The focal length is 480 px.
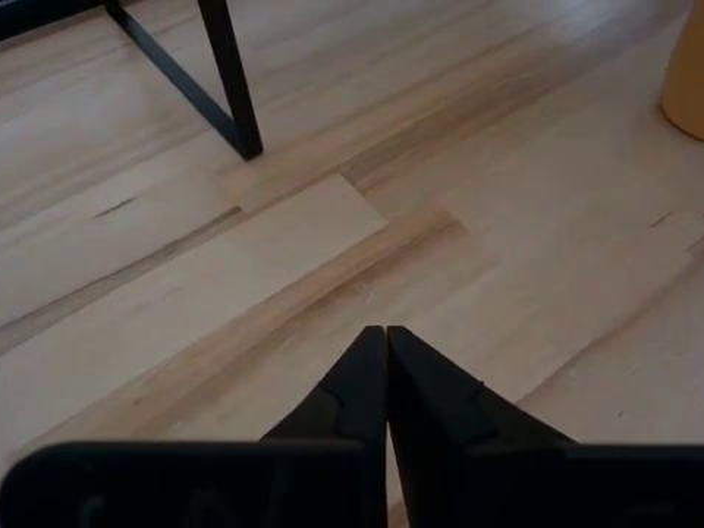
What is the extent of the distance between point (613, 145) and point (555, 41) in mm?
95

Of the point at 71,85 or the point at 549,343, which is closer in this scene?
the point at 549,343

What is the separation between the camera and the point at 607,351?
0.18 metres

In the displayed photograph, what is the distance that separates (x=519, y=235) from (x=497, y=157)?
0.05m

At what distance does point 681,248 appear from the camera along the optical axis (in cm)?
20.7

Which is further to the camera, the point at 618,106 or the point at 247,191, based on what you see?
the point at 618,106

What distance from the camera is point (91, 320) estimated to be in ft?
0.65

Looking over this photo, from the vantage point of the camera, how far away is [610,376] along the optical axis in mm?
176

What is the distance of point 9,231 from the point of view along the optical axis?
0.23 metres

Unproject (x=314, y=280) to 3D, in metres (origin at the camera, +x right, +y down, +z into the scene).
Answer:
(-0.016, 0.007, 0.206)

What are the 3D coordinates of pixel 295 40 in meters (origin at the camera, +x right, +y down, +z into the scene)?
(-0.037, -0.146, 0.311)

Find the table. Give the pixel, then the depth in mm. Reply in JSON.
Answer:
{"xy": [166, 280], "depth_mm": 209}

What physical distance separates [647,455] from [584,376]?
0.16 m

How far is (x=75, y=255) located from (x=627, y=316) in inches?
9.53

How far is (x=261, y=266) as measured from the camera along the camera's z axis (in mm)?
211

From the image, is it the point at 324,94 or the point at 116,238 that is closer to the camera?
the point at 116,238

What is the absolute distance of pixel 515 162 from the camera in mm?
240

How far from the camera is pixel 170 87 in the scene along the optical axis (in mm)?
289
